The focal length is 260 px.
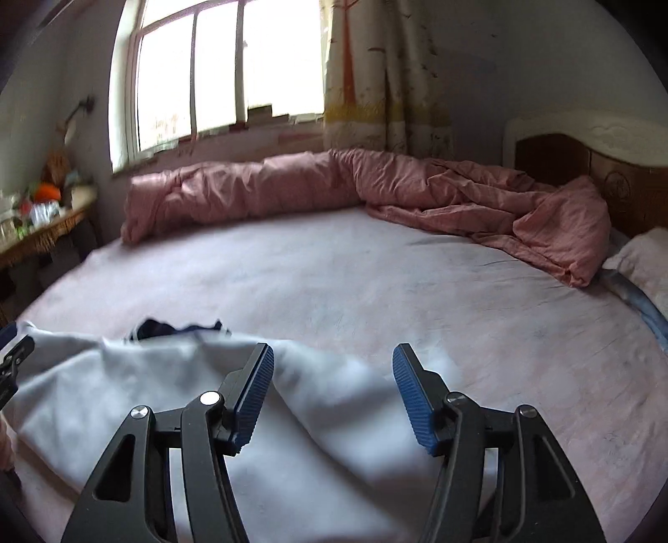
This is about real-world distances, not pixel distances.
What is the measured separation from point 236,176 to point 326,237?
45.2 centimetres

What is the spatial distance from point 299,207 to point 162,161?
2.773 ft

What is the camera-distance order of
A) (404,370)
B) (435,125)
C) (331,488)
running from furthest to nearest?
1. (435,125)
2. (331,488)
3. (404,370)

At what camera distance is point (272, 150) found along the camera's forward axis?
1023 mm

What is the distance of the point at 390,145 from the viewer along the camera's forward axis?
3.053 feet

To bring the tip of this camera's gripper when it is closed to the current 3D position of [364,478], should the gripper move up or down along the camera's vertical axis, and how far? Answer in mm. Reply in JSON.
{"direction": "down", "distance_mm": 112}

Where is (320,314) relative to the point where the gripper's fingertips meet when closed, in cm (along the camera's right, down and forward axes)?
(-1.8, 1.0, 22.7)

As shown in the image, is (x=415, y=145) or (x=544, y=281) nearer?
(x=544, y=281)

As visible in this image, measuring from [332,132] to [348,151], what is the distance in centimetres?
18.9

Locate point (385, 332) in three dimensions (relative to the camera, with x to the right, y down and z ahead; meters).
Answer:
(0.066, 0.064, 0.316)

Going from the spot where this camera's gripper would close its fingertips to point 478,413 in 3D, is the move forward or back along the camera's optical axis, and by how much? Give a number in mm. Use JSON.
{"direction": "back", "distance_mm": 67}

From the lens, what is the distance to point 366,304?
0.370 m

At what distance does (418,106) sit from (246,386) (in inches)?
44.83

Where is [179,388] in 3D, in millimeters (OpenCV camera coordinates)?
(-157, 109, 211)

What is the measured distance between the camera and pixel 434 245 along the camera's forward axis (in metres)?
0.548

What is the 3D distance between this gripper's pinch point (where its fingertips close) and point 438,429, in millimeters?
72

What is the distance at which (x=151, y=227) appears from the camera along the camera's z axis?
745mm

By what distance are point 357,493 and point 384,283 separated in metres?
0.326

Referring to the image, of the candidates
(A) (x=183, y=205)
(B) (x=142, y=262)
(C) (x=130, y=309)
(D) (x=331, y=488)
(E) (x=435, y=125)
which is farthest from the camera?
(E) (x=435, y=125)

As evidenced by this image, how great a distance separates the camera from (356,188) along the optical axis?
0.810 m

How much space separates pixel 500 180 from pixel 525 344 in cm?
55.5

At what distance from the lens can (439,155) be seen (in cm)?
101.1

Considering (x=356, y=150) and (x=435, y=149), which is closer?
(x=356, y=150)

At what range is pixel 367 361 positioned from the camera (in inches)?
10.83

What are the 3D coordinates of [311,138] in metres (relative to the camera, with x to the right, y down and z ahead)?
(-0.095, -0.637, 1.016)

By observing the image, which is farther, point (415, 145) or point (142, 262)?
point (415, 145)

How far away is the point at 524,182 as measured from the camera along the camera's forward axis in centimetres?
59.3
